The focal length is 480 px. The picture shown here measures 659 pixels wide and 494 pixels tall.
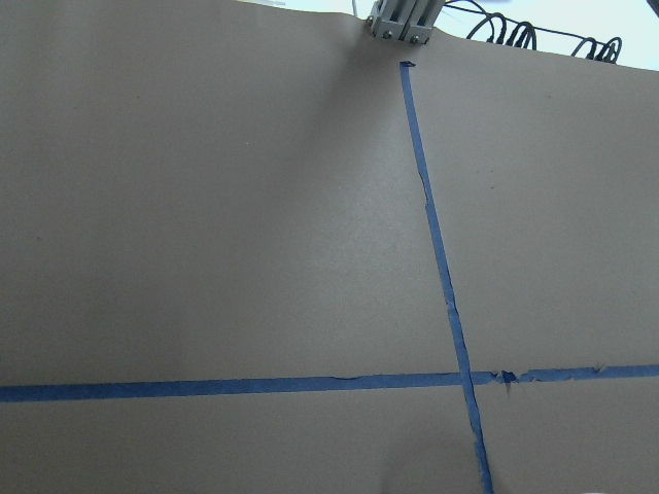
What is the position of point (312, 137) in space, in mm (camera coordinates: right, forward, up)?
(-17, 452, 106)

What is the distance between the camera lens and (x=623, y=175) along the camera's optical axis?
540 millimetres

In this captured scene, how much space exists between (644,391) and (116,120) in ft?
1.687

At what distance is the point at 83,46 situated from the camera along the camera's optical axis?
1.414ft

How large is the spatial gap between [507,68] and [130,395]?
0.529 metres

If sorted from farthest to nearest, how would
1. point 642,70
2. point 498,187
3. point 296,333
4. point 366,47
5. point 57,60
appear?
point 642,70 → point 366,47 → point 498,187 → point 57,60 → point 296,333

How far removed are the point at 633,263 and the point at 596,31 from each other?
56.6cm

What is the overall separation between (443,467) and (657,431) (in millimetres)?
205

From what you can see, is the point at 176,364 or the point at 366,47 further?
the point at 366,47

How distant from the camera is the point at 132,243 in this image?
0.363 m

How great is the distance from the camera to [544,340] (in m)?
0.417

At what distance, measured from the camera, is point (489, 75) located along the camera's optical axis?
1.827ft

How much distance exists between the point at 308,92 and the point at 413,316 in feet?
0.798

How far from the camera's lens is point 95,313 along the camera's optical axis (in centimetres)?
33.4

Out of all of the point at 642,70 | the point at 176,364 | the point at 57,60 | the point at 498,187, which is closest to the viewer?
the point at 176,364

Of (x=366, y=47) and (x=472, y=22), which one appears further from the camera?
(x=472, y=22)

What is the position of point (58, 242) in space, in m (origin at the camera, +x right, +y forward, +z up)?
(-0.198, 0.349, 0.005)

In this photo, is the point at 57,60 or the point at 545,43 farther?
the point at 545,43

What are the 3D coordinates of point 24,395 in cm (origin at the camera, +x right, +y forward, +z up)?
(-19.3, 30.1, -9.2)

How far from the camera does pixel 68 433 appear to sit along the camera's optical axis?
0.299 metres

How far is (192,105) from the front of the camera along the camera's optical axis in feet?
1.420

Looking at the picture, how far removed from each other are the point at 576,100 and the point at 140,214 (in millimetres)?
513

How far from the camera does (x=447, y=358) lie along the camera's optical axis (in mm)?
386
